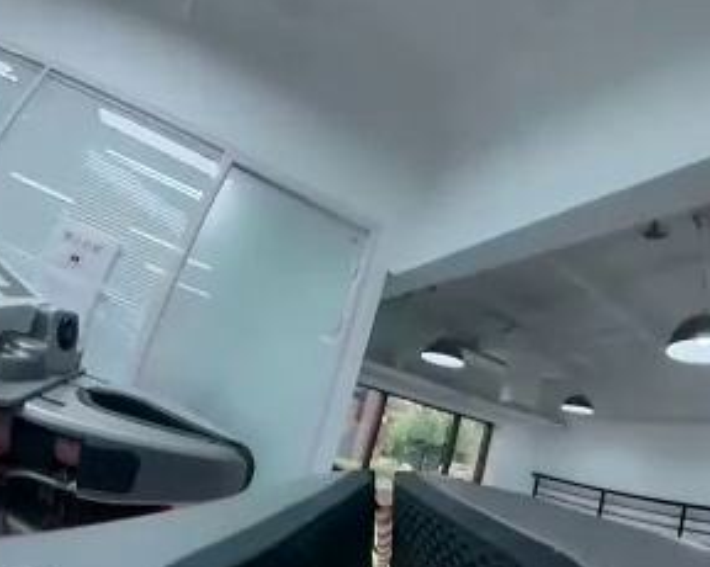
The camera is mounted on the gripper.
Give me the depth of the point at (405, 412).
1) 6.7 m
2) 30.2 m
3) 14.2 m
1
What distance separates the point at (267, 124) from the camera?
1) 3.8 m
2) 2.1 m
2
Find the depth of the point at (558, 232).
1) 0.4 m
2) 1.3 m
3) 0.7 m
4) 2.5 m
2
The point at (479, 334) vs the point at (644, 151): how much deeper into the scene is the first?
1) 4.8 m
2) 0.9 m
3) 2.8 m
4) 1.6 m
1
